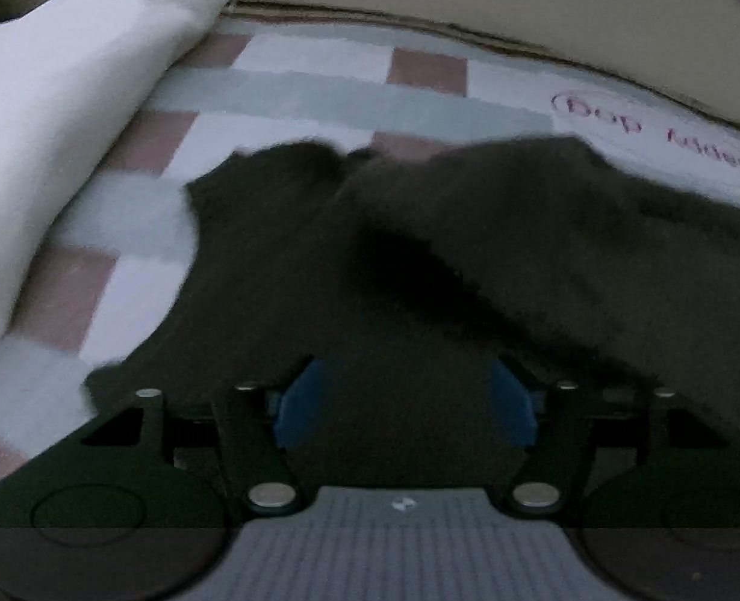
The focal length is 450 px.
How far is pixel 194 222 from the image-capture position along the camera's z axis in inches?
10.22

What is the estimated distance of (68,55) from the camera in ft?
0.740

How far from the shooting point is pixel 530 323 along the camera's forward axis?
0.208 metres

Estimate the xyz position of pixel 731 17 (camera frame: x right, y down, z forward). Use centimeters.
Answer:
(38.8, -30.1, 28.2)

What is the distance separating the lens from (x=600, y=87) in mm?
382

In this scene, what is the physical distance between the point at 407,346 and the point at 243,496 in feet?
0.496

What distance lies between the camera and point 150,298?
233 mm

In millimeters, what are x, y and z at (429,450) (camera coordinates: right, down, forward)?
(25, 66, 186)

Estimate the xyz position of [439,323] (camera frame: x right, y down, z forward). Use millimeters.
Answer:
(34, 11, 216)

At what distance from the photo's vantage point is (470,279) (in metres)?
0.201

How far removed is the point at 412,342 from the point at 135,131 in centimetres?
26.7

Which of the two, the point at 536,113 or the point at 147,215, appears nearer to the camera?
the point at 147,215

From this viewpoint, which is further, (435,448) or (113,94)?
(113,94)

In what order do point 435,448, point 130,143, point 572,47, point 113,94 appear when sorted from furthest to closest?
1. point 572,47
2. point 130,143
3. point 113,94
4. point 435,448

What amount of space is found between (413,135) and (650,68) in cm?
32.1

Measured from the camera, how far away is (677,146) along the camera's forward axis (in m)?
0.349

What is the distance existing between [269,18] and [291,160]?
9.81 inches

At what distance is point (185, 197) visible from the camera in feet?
0.843

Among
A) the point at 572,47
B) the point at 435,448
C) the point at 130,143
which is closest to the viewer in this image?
the point at 435,448

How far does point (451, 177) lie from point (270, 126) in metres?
0.173

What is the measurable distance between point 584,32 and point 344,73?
265 millimetres

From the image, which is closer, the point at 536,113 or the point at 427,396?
the point at 427,396

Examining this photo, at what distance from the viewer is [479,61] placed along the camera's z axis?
14.63 inches
